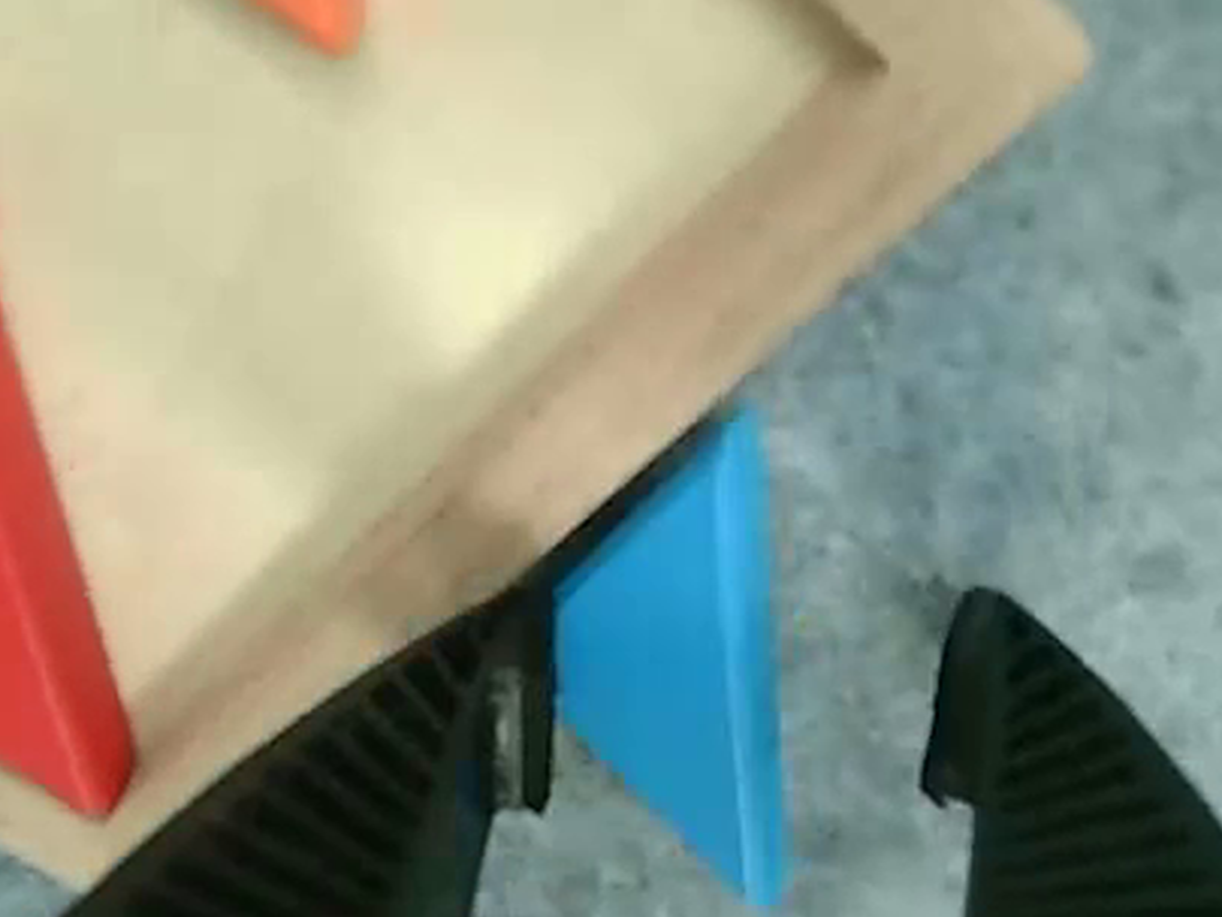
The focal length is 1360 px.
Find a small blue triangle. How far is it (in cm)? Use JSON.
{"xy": [665, 622], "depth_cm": 11.7}
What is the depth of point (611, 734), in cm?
12.4
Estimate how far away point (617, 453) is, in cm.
10.9
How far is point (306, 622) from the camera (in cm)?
12.1
